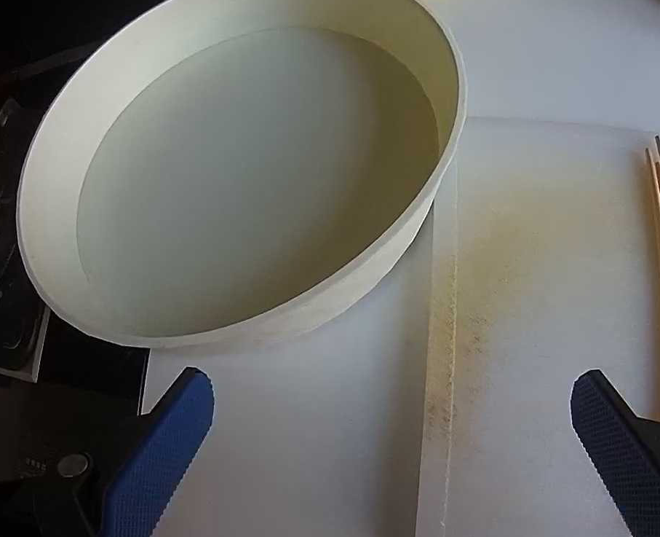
<question>Please determine how far apart the surface at column 235, row 364 and the surface at column 287, row 150 are.
Options: 13 centimetres | 29 centimetres | 9 centimetres | 20 centimetres</question>
<answer>13 centimetres</answer>
<question>Could you work out the distance between the surface at column 354, row 133 and the surface at column 448, row 447?
Options: 31 centimetres | 19 centimetres</question>
<answer>19 centimetres</answer>
<question>Tell me the distance between the surface at column 174, row 217 and the surface at column 563, row 177.
Options: 42 centimetres | 25 centimetres | 72 centimetres | 124 centimetres</question>
<answer>25 centimetres</answer>
<question>How far off is the surface at column 235, row 364 from whoever took this picture?
Options: 25 centimetres | 37 centimetres</question>
<answer>25 centimetres</answer>
<question>Say whether the surface at column 287, row 150 is located less than 12 centimetres from the camera that shot this.
Options: Yes | No</question>
<answer>No</answer>
<question>Estimate how far from the lens the surface at column 448, row 447 is.
Options: 20 centimetres | 14 centimetres</question>
<answer>20 centimetres</answer>
<question>Depth of the surface at column 354, row 133 from the viewer?
Options: 27 centimetres | 60 centimetres | 12 centimetres</question>
<answer>27 centimetres</answer>
